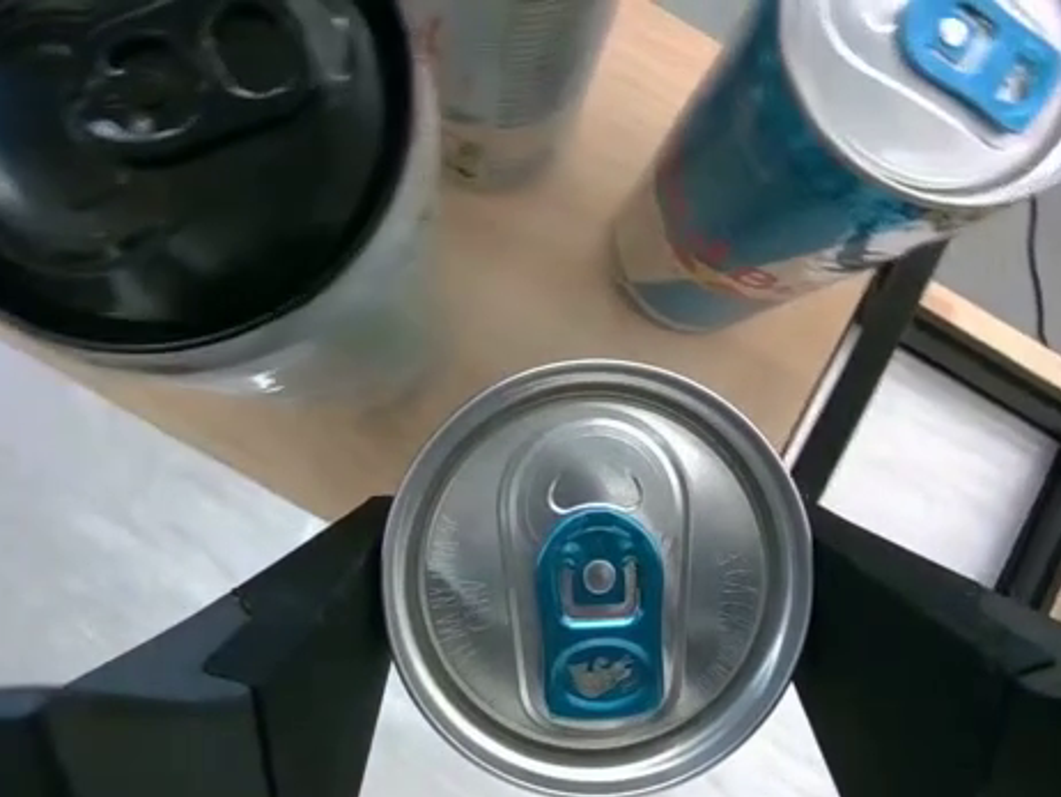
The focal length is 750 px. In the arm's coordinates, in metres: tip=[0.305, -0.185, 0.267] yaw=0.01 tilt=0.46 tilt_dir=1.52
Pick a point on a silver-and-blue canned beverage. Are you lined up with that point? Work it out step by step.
Silver-and-blue canned beverage: at (598, 573)
Spot straight below the gripper: (601, 540)
Error right in the picture ≈ -0.003 m
Error up in the picture ≈ -0.003 m
Picture right, in the arm's axes = (cos(yaw), sin(yaw)) = (cos(0.01), sin(0.01)) = (1.000, 0.010)
Picture up, in the arm's axes = (-sin(yaw), cos(yaw)) = (-0.010, 1.000)
Move = error right * picture right + error up * picture up = -0.003 * (1.000, 0.010) + (-0.003) * (-0.010, 1.000) = (-0.003, -0.003) m
Target = tip + move = (0.305, -0.185) + (-0.003, -0.003) = (0.302, -0.188) m
Distance to move = sqrt((-0.003)^2 + (-0.003)^2) = 0.004 m
Lined up (within 0.02 m)? 0.004 < 0.02, so yes
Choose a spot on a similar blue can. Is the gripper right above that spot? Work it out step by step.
Similar blue can: at (901, 138)
Spot straight below the gripper: (601, 540)
Error right in the picture ≈ 0.043 m
Error up in the picture ≈ 0.058 m
Picture right, in the arm's axes = (cos(yaw), sin(yaw)) = (cos(0.01), sin(0.01)) = (1.000, 0.010)
Picture up, in the arm's axes = (-sin(yaw), cos(yaw)) = (-0.010, 1.000)
Move = error right * picture right + error up * picture up = 0.043 * (1.000, 0.010) + 0.058 * (-0.010, 1.000) = (0.042, 0.058) m
Target = tip + move = (0.305, -0.185) + (0.042, 0.058) = (0.347, -0.127) m
Distance to move = sqrt(0.042^2 + 0.058^2) = 0.072 m
Lined up (within 0.02 m)? 0.072 >= 0.02, so no
